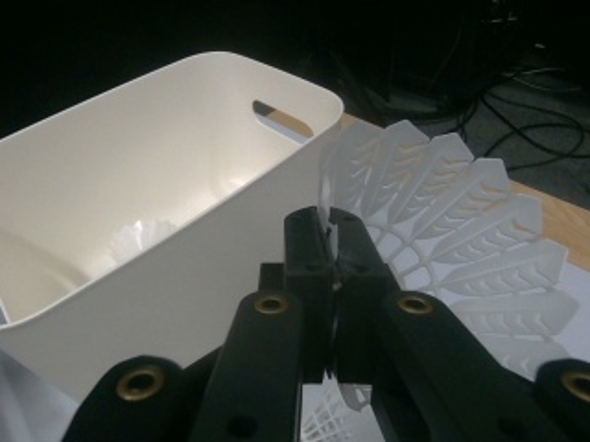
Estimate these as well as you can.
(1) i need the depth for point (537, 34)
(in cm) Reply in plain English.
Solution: By my estimate, point (537, 34) is 183.6 cm from the camera.
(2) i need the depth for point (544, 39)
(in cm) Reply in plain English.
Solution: By my estimate, point (544, 39) is 186.3 cm from the camera.
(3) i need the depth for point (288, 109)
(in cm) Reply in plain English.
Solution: By my estimate, point (288, 109) is 33.7 cm from the camera.
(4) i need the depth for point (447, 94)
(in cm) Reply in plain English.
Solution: By my estimate, point (447, 94) is 158.2 cm from the camera.
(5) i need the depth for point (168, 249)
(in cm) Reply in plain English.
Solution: By my estimate, point (168, 249) is 20.8 cm from the camera.
